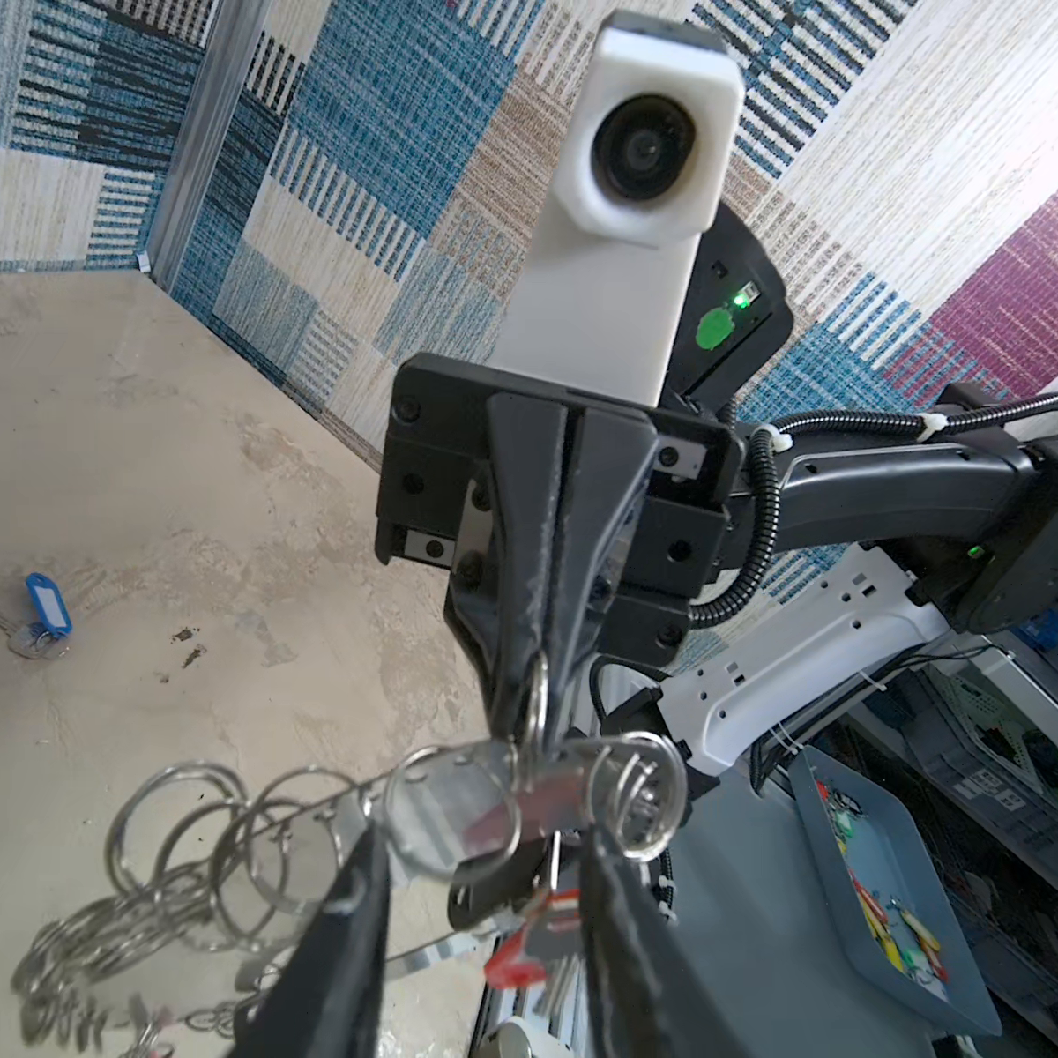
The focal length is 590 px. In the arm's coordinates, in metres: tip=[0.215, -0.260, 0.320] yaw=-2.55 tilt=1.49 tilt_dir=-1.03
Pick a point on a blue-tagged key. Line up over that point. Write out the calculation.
Blue-tagged key: pixel (42, 611)
Going straight down, the gripper lands at: (454, 877)
Offset right in the picture ≈ -0.151 m
Offset up in the picture ≈ 0.247 m
Picture right, in the arm's axes = (cos(yaw), sin(yaw)) = (cos(-2.55), sin(-2.55)) = (-0.830, -0.558)
Picture up, in the arm's axes = (-sin(yaw), cos(yaw)) = (0.558, -0.830)
Move = offset right × picture right + offset up × picture up = -0.151 × (-0.830, -0.558) + 0.247 × (0.558, -0.830) = (0.263, -0.121) m
Target = tip + move = (0.215, -0.260) + (0.263, -0.121) = (0.478, -0.381) m
Distance to move = √(0.263² + (-0.121)²) = 0.289 m
Lined up before moving (within 0.02 m)? 0.289 ≥ 0.02, so no
